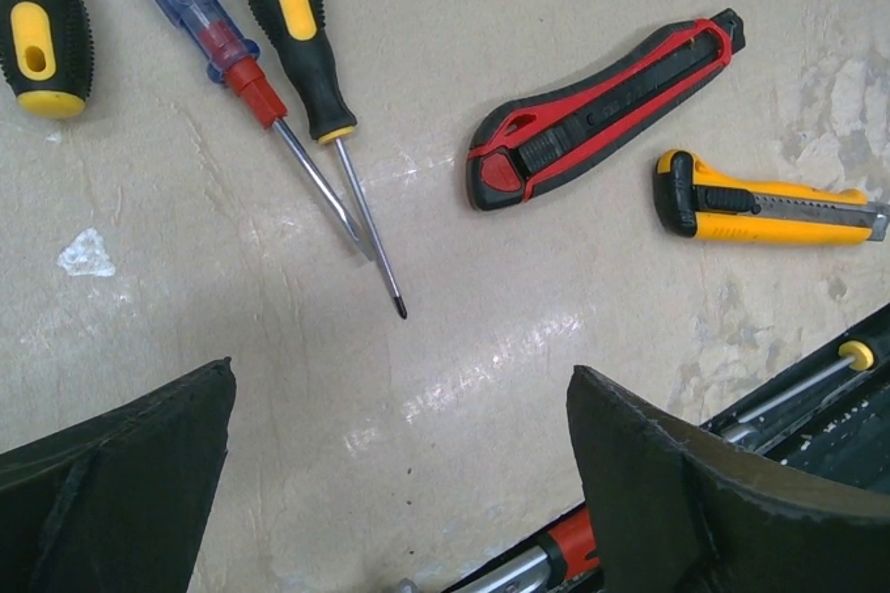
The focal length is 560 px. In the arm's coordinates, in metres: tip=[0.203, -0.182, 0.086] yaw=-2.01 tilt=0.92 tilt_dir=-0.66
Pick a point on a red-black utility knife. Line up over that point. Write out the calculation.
Red-black utility knife: at (601, 109)
Spot straight below the gripper: (355, 354)
Offset right in the image ≈ 0.101 m
Offset up in the image ≈ 0.104 m
Image right, in the arm's axes = (cos(yaw), sin(yaw)) = (cos(-2.01), sin(-2.01)) = (-0.425, -0.905)
Image up, in the arm's axes = (-sin(yaw), cos(yaw)) = (0.905, -0.425)
Move = offset right * image right + offset up * image up = 0.101 * (-0.425, -0.905) + 0.104 * (0.905, -0.425) = (0.051, -0.136) m
New position = tip + move = (0.203, -0.182) + (0.051, -0.136) = (0.254, -0.318) m
Length of the move = sqrt(0.051^2 + (-0.136)^2) = 0.145 m
Lined up before moving (within 0.02 m)? 0.145 >= 0.02, so no
